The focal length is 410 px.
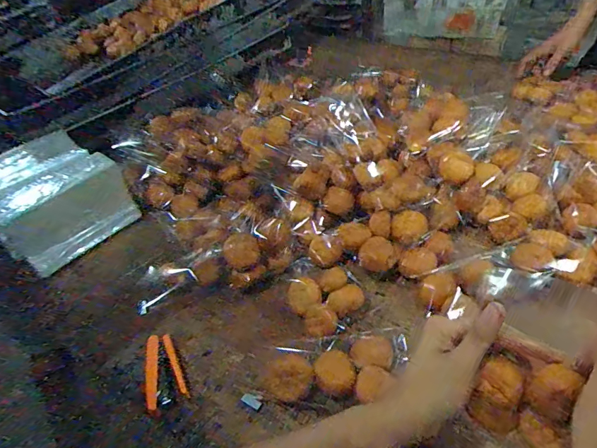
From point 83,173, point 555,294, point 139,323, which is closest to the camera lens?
point 555,294

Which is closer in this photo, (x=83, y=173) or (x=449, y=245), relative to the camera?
(x=449, y=245)

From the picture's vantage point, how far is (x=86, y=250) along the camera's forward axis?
0.731 m

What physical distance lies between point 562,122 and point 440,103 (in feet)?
0.932

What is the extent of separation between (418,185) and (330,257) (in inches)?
6.78

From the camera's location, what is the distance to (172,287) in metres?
0.588

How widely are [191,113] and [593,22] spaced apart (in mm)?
913

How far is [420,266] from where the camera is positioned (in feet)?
1.893

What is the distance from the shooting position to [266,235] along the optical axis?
0.591 m

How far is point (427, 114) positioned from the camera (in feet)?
2.294

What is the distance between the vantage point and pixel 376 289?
0.556m

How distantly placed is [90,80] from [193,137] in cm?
19.0

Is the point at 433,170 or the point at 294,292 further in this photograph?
the point at 433,170

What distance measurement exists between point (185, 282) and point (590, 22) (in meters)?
1.018

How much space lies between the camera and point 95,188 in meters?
0.710

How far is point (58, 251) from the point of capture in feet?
2.325

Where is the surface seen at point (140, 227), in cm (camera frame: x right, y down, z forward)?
(-28.4, 0.7, 74.6)

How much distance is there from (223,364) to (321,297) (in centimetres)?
15.0

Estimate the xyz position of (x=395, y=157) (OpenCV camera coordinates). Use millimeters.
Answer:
(169, -116, 707)

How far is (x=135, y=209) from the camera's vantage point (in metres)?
0.756

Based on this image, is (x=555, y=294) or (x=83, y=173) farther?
(x=83, y=173)

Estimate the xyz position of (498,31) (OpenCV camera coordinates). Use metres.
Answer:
(1.153, -1.108, 2.318)

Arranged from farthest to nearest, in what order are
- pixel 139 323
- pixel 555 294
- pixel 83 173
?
pixel 83 173
pixel 139 323
pixel 555 294
